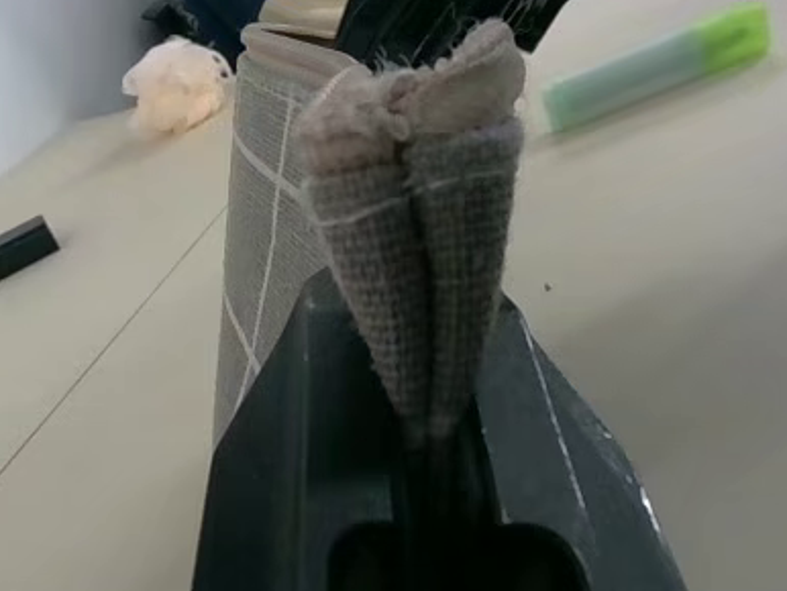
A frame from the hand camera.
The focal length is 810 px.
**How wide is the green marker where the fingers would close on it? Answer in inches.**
1.0 in

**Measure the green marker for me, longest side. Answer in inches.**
4.4 in

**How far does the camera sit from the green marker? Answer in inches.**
15.1 in

